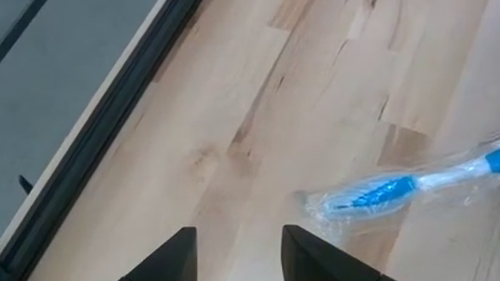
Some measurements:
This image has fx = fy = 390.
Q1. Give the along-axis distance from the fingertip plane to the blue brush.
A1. about 1.9 cm

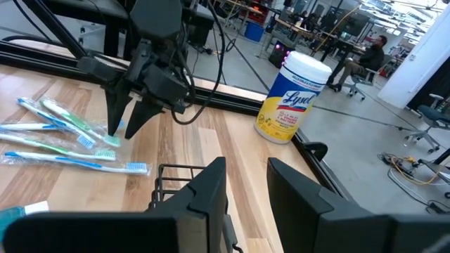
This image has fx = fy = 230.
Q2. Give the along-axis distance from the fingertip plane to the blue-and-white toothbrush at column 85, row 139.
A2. about 25.6 cm

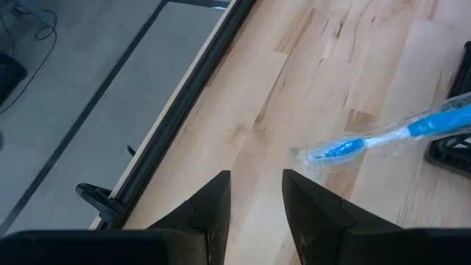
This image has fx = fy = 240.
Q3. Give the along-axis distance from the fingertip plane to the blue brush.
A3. about 1.9 cm

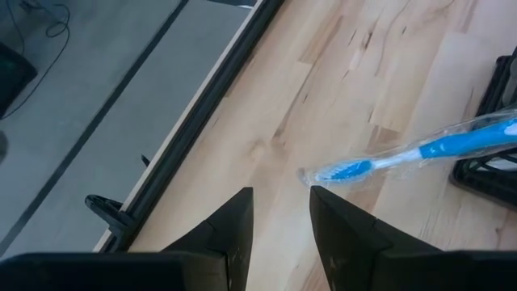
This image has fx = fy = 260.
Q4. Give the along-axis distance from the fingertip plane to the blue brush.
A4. about 4.8 cm

